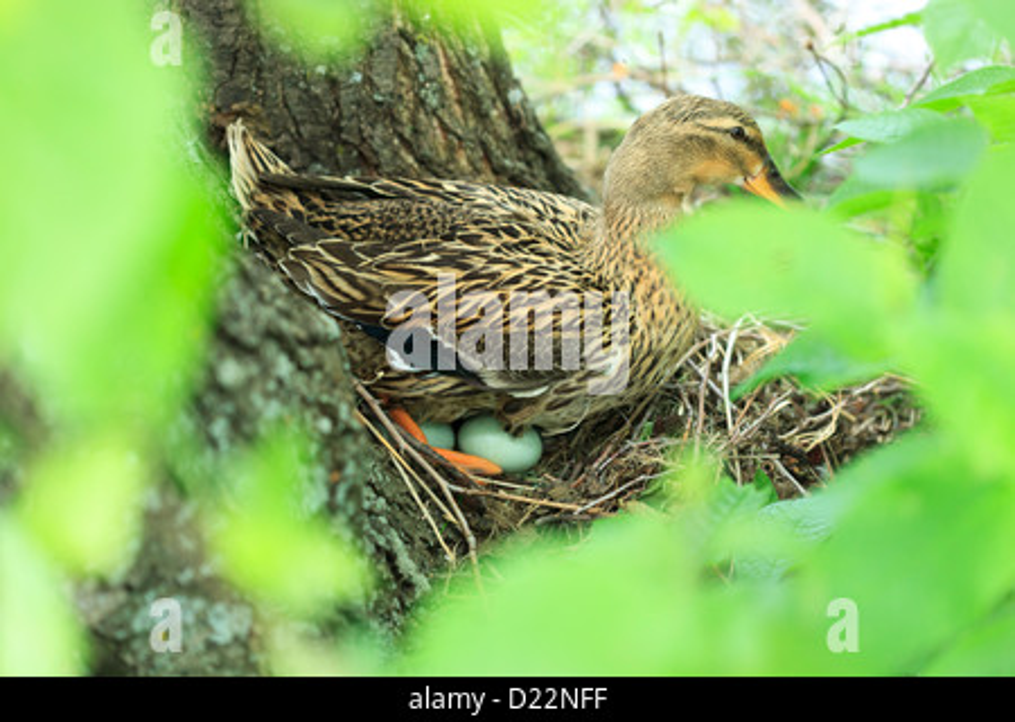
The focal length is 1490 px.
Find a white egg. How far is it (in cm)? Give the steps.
Pixel: (501, 443)
Edge pixels: (459, 429), (540, 456)
Span in the image = √((540 - 459)² + (456 - 429)²) = 85 px
Actual span ≈ 5.8 cm
Distance from the camera = focal length × actual span / span in the image = 1490 × 5.8 / 85 = 101.7 cm
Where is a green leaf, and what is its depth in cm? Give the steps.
Pixel: (792, 274)
Edge pixels: (664, 235), (910, 307)
Span in the image = √((910 - 664)² + (307 - 235)²) = 256 px
Actual span ≈ 8.8 cm
Distance from the camera = focal length × actual span / span in the image = 1490 × 8.8 / 256 = 51.2 cm
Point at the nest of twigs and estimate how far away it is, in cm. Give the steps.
Pixel: (664, 432)
Edge pixels: (416, 495), (907, 391)
Span in the image = √((907 - 416)² + (495 - 391)²) = 502 px
Actual span ≈ 34.0 cm
Distance from the camera = focal length × actual span / span in the image = 1490 × 34.0 / 502 = 100.9 cm
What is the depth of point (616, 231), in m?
1.03
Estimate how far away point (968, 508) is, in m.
0.51
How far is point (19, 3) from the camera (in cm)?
46.7
